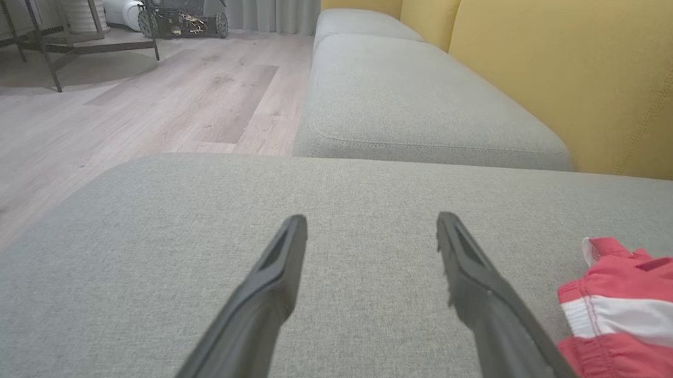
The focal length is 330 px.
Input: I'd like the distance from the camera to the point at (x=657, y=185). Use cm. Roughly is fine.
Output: I'd estimate 44 cm.
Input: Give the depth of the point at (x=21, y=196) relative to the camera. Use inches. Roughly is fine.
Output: 37 in.
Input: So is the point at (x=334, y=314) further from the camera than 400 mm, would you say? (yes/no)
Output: no
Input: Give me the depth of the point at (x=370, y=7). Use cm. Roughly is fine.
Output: 254 cm, roughly.
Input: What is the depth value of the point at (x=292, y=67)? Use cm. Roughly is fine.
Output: Depth: 231 cm.
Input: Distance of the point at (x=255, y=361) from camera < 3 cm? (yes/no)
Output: no
